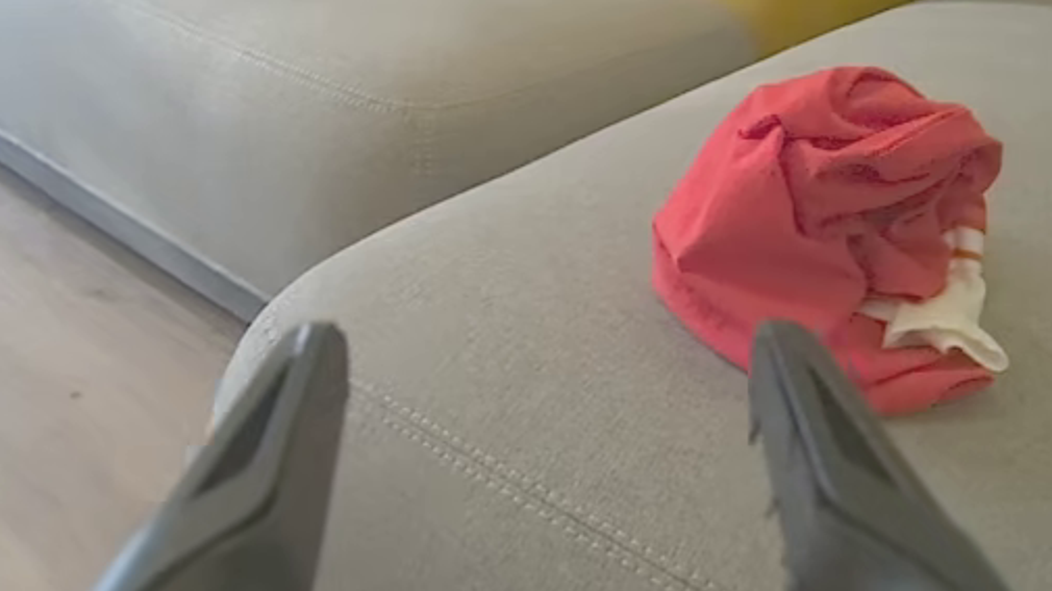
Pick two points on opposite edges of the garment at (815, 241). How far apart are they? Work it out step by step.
Real size ~ 14.6 cm
Edge pixels: (653, 248), (986, 235)
Size in the image = sqrt((986 - 653)**2 + (248 - 235)**2) = 333 px
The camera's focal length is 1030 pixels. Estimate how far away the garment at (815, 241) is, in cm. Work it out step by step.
Distance from the camera = focal length * real size / size in the image = 1030 * 14.6 / 333 = 45.2 cm
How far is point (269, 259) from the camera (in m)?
0.940
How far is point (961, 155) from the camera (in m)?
0.415
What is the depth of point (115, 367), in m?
1.026
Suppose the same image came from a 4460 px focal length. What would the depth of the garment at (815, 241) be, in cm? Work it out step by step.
Distance from the camera = focal length * real size / size in the image = 4460 * 14.6 / 333 = 195.5 cm
